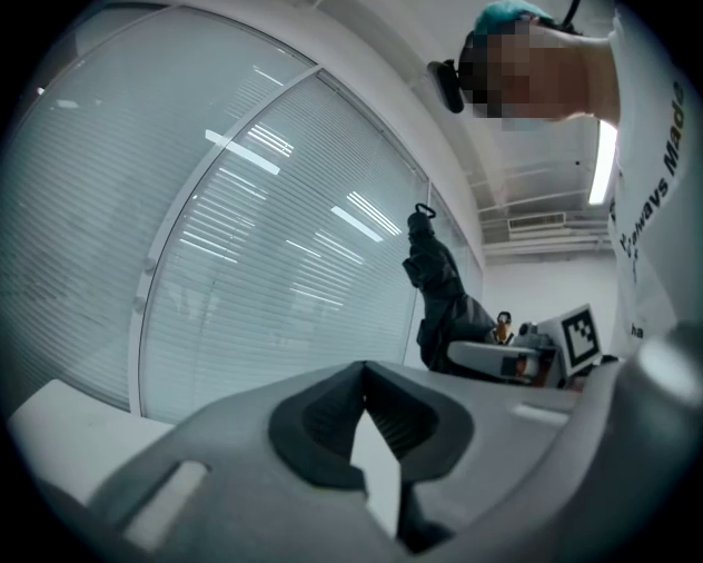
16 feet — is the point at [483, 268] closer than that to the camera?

yep

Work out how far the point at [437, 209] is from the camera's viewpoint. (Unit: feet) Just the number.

5.4

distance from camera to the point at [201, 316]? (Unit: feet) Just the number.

1.6

